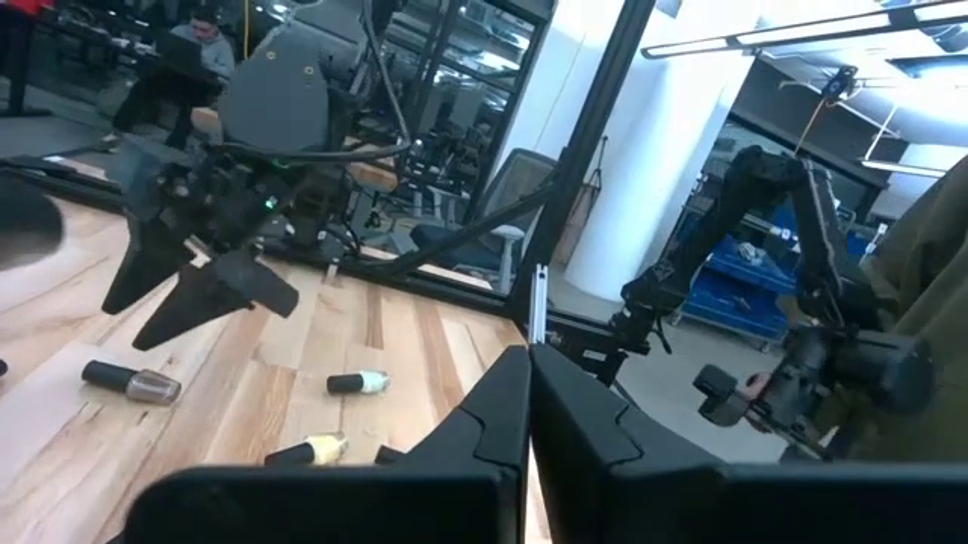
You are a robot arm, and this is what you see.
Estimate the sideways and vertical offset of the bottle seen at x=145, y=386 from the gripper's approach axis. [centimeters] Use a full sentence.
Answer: Aligning the claw with the bottle seen at x=145, y=386 in the tool frame takes 26.5 cm to the left and 14.4 cm down.
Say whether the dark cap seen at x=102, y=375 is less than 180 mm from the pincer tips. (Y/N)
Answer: N.
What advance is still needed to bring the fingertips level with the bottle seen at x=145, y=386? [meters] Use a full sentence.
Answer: The fingertips would come level with the bottle seen at x=145, y=386 after a forward move of 0.214 m.
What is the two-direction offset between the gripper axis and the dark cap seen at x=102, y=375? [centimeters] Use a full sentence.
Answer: In the end effector's frame, pointing the fingers straight at the dark cap seen at x=102, y=375 calls for a shift of 29.5 cm to the left and 13.4 cm down.
